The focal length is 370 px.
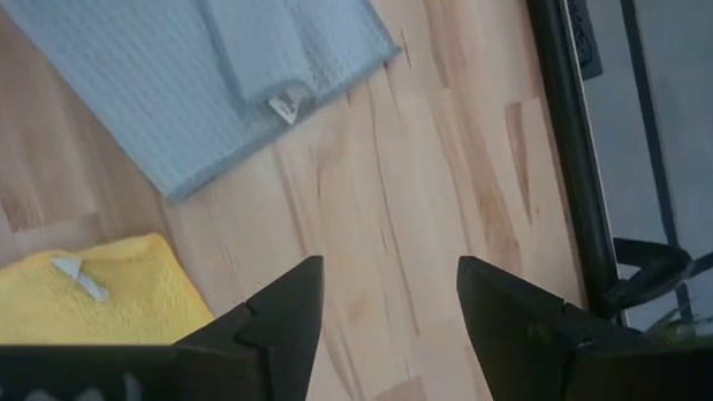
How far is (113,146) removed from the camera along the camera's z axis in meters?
0.23

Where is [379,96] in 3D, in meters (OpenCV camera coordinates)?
(0.017, -0.079, 0.284)

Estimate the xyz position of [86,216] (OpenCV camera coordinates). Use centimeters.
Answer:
(-16.3, 0.9, 22.5)

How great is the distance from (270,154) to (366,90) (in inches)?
3.43

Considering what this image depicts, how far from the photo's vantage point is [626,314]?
322 millimetres

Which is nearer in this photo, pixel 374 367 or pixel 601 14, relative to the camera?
pixel 374 367

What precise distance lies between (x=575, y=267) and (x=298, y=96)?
0.958 ft

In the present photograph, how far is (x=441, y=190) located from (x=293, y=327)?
9.68 inches

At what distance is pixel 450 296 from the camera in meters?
0.30

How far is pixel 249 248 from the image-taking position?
25.4 cm

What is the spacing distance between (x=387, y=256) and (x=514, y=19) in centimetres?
23.2

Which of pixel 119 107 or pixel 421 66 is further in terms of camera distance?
pixel 421 66

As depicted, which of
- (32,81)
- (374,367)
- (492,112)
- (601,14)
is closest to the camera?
(32,81)

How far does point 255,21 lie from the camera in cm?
25.5

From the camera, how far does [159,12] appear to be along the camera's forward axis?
236 mm

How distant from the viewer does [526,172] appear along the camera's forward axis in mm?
328

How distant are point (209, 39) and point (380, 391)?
281 mm

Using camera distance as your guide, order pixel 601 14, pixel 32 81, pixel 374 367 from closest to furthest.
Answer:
pixel 32 81, pixel 374 367, pixel 601 14

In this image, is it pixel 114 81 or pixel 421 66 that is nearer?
pixel 114 81

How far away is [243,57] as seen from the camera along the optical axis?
0.830ft

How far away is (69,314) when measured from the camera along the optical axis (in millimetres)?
220

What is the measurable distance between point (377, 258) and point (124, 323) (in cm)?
17.2

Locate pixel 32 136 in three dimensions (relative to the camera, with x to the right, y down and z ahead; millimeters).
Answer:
(-189, -37, 216)
